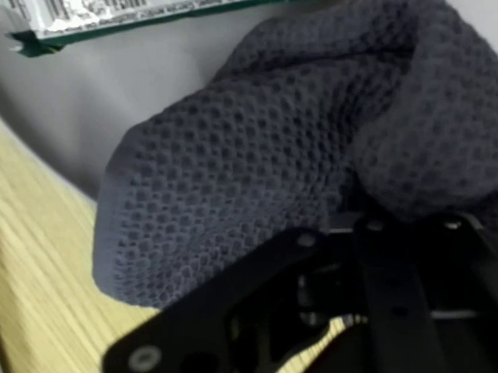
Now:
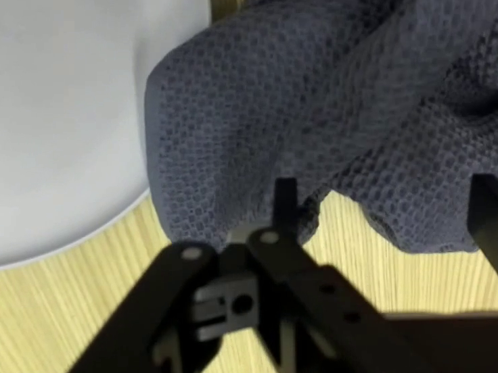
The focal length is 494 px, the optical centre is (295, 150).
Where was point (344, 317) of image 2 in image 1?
on the gripper
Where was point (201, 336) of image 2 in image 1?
on the gripper
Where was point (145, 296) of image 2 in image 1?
on the gripper
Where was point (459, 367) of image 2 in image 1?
on the gripper
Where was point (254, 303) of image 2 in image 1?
on the gripper
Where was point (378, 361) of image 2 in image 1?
on the gripper
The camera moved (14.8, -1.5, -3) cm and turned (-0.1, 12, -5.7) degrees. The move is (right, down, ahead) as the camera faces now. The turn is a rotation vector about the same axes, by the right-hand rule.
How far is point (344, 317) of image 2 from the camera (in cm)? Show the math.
Same point in image 1: it moves with the camera, so can't triangulate
Depth by eye ≈ 8.6 cm
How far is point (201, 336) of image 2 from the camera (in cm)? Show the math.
Same point in image 1: it moves with the camera, so can't triangulate
Depth by eye ≈ 11.0 cm
